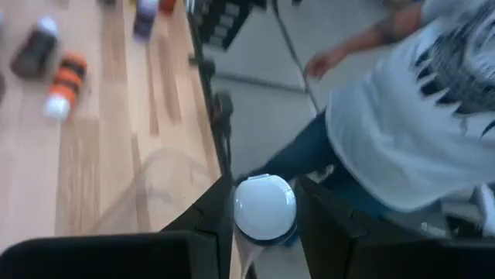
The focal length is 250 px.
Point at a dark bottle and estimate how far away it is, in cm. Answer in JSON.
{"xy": [141, 20], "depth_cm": 45.6}
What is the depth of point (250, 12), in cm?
78.4
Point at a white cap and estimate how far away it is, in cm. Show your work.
Location: (265, 198)
Opposite edges: (265, 174), (265, 239)
Size in the image = 239 - 174 = 65 px
Actual size ~ 2.6 cm
Depth = focal length * actual size / size in the image = 250 * 2.6 / 65 = 10.0 cm
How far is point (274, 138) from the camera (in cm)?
177.8
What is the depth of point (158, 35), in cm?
52.6
